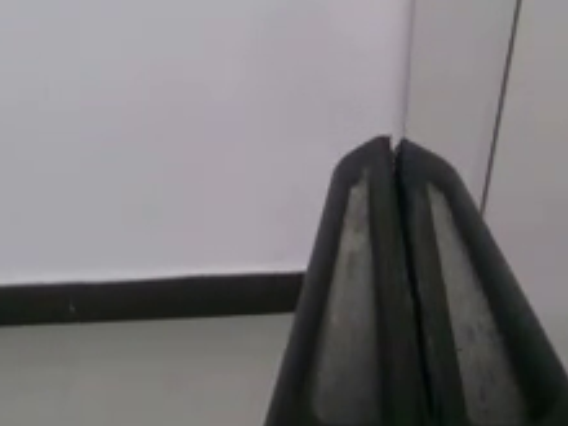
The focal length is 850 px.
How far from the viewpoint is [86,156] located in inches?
37.80

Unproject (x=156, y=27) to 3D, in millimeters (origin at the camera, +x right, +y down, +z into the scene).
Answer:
(-129, -189, 856)

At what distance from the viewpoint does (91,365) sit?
108.7 centimetres

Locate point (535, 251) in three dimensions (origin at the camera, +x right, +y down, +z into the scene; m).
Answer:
(0.209, 0.032, 0.686)

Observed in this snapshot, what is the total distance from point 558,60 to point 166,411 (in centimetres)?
68.4

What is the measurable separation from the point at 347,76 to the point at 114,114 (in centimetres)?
25.7

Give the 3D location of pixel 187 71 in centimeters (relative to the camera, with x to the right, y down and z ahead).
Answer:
(-10.2, -15.1, 89.2)

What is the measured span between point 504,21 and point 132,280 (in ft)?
2.25

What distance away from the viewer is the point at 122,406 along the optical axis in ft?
3.44

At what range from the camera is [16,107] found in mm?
910

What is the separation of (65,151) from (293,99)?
0.860 ft

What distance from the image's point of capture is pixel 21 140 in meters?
0.94

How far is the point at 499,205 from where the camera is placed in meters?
0.64

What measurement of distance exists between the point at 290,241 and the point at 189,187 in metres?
0.15

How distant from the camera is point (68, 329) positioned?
44.15 inches

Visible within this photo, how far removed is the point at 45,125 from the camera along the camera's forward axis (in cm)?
92.7

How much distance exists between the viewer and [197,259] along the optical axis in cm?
108.0
